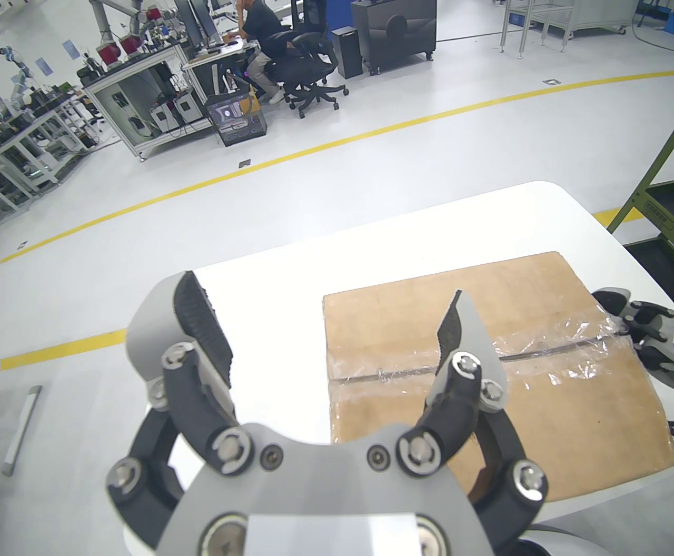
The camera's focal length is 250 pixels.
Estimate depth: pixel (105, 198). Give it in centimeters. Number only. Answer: 257.2
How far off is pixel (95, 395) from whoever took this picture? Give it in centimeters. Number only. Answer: 123.7
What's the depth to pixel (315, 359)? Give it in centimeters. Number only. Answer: 47.5
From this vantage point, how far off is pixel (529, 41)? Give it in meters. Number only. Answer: 2.731
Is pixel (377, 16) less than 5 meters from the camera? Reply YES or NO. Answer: YES.
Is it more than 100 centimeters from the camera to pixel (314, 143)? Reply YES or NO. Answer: YES.
